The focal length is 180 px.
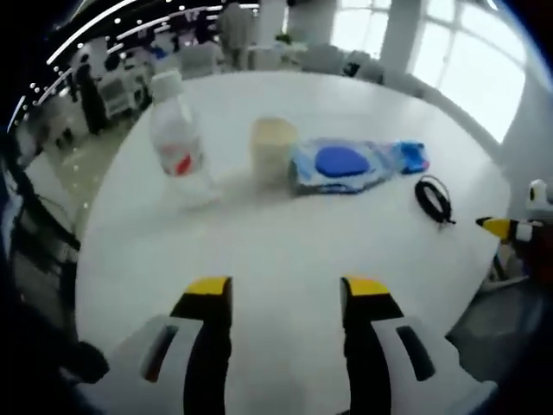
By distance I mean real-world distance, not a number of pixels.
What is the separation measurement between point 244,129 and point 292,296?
1.103ft

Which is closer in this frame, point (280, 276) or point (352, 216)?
point (280, 276)

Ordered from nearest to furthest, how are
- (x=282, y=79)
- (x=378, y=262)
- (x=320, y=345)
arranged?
1. (x=320, y=345)
2. (x=378, y=262)
3. (x=282, y=79)

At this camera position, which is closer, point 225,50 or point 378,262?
point 378,262

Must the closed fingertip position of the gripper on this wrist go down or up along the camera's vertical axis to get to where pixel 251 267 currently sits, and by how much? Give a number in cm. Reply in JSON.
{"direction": "down", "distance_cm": 2.0}

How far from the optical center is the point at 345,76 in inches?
75.66

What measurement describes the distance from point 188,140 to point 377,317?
8.04 inches

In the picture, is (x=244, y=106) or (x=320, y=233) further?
(x=244, y=106)

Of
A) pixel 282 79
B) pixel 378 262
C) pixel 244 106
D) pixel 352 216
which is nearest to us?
pixel 378 262

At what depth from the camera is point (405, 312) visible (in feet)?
0.527

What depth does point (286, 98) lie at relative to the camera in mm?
516

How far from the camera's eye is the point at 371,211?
10.15 inches

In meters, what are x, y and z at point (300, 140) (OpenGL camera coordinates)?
(0.033, 0.125, -0.355)

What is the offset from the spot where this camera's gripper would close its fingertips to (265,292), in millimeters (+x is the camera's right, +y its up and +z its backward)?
(-16, -43, -51)

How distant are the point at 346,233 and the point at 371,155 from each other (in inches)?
7.58

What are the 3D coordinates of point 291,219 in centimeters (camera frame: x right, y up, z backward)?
(1.0, -2.1, -23.7)

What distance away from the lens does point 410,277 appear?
19.1 centimetres

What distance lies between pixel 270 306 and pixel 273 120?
22.9 cm

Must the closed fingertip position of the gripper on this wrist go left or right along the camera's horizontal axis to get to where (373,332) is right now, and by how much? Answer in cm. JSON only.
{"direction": "right", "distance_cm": 3.8}

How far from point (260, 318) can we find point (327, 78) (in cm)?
106.8

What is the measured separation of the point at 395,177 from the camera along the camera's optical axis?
319 millimetres

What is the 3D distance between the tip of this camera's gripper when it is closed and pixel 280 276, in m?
0.070

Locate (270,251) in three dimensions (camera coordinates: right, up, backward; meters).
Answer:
(-0.016, -0.055, -0.206)

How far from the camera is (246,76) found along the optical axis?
0.690 m

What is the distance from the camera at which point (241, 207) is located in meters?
0.241

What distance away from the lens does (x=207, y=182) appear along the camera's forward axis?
0.227m

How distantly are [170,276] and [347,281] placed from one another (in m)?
0.187
